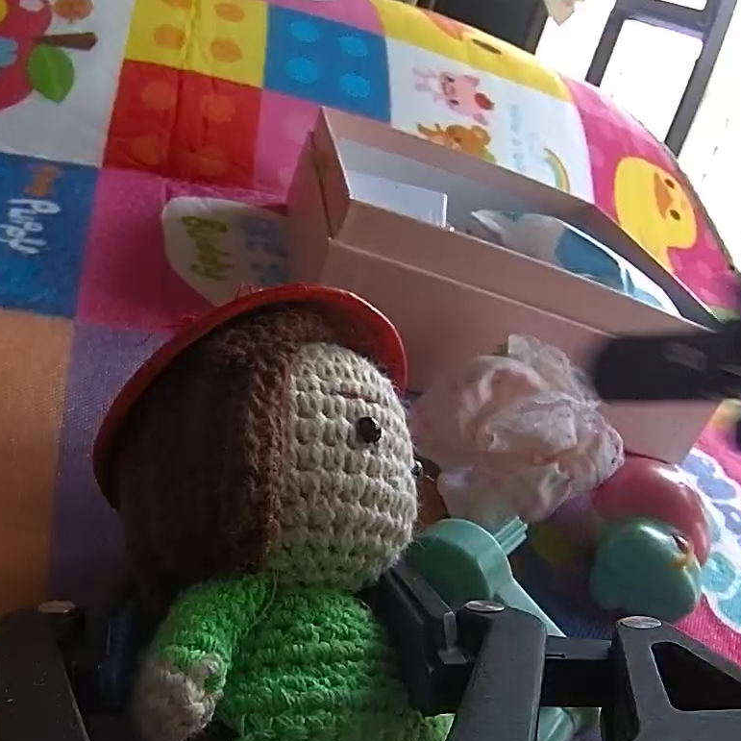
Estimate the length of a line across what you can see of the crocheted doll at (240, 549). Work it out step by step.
True span ~ 5.1 cm
Opposite edges: (132, 563), (413, 527)
Span in the image = sqrt((413 - 132)**2 + (563 - 527)**2) = 283 px
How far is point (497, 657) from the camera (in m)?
0.09
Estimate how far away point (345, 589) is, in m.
0.12
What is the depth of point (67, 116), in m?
0.42
